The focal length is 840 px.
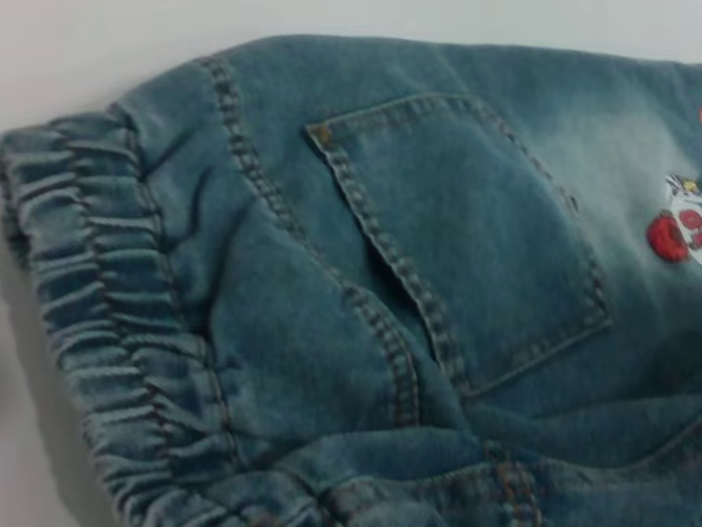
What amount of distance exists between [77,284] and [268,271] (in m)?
0.06

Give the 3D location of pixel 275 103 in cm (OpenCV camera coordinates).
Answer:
(-2.8, -6.1, 31.8)

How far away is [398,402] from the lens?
271 millimetres

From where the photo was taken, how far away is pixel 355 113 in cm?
33.9

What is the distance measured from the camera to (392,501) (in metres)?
0.24

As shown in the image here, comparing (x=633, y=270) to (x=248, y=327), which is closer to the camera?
(x=248, y=327)

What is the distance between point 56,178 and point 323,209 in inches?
3.93

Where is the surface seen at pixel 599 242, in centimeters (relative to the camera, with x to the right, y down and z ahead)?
(11.3, -1.0, 39.1)

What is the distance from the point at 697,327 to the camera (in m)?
0.40

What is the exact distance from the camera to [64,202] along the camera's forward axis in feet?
0.80

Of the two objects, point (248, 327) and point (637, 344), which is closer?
point (248, 327)

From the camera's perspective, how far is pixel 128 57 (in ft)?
1.02

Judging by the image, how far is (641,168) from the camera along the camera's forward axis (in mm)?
444

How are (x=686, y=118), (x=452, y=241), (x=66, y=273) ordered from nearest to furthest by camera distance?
(x=66, y=273) → (x=452, y=241) → (x=686, y=118)

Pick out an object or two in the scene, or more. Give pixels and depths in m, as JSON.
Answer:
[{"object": "waist", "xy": [106, 299], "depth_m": 0.245}, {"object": "back pocket", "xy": [466, 228], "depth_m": 0.341}]

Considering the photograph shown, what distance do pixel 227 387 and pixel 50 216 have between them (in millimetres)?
71

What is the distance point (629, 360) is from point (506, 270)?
0.07 m

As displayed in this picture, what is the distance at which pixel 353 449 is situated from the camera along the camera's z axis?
0.26m
